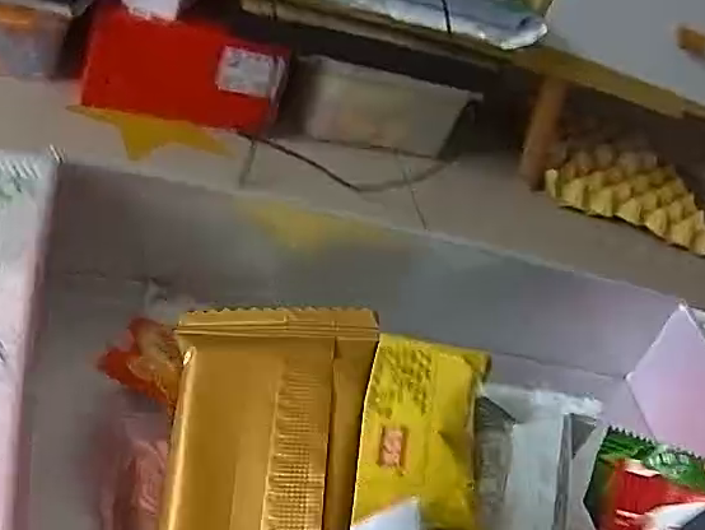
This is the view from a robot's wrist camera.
Depth reading at the red box, in cm? Tell me briefly.
=> Looking through the camera, the red box is about 104 cm away.
Actual length of the red box, please. I need it in cm. Tell me briefly.
=> A ruler laid along the red box would read about 23 cm.
